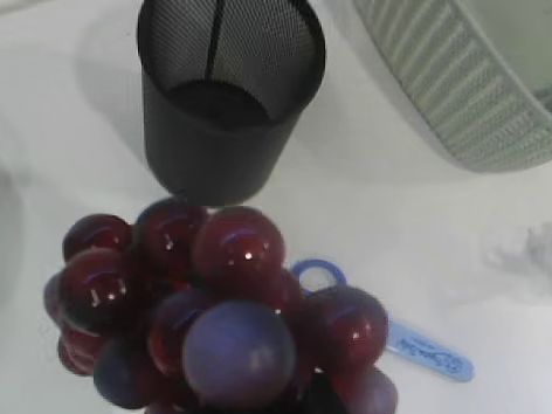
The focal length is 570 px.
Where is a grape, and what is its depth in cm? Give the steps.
Pixel: (240, 350)
Endpoints: (239, 302), (239, 408)
Span in the image = 408 - 302 = 106 px
Actual span ≈ 1.9 cm
Depth = focal length × actual span / span in the image = 570 × 1.9 / 106 = 10.2 cm
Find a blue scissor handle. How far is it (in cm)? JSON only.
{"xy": [411, 345], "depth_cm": 33.2}
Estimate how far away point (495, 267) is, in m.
0.362
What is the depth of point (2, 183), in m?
0.307
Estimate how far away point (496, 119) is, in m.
0.317
